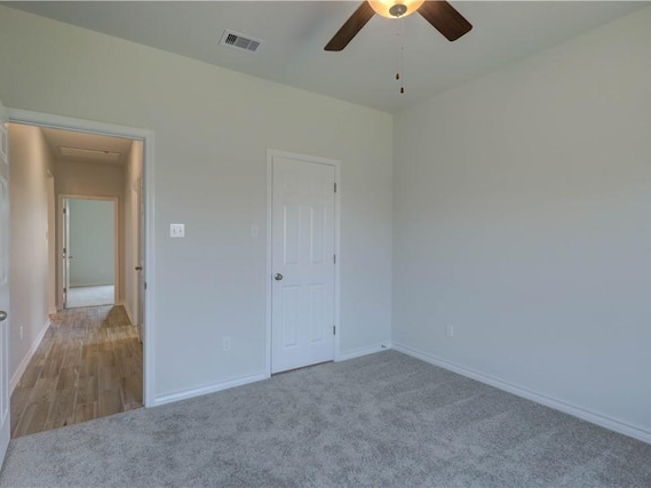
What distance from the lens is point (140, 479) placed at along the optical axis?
1820 mm

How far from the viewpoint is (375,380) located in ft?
10.3

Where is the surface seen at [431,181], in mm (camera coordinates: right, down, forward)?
(1094, -649, 3597)

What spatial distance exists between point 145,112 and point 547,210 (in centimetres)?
315

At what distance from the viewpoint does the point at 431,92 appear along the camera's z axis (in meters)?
3.43

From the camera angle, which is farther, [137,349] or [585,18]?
[137,349]

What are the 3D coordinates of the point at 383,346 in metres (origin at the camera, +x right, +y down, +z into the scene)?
(0.67, 1.19, 4.01)

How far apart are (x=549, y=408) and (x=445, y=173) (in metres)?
2.16

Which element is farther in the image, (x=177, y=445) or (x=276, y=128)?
(x=276, y=128)

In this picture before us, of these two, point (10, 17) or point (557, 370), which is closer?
point (10, 17)

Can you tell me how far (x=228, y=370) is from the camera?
2.97 meters

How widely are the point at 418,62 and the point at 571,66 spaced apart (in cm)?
108

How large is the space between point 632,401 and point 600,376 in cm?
20

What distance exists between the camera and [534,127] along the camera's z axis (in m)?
2.76

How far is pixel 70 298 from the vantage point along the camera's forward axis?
7.04 m

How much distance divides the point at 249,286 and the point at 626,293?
9.06 ft

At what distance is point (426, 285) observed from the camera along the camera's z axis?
367 cm

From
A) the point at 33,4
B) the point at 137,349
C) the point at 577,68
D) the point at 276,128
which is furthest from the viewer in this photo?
the point at 137,349

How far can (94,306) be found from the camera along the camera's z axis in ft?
20.7

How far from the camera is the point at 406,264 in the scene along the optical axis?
389cm

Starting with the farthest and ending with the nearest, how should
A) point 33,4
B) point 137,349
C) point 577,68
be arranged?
point 137,349 > point 577,68 > point 33,4

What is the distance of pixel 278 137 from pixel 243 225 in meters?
0.90

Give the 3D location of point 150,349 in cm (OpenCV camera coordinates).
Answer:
(-134, 81, 262)
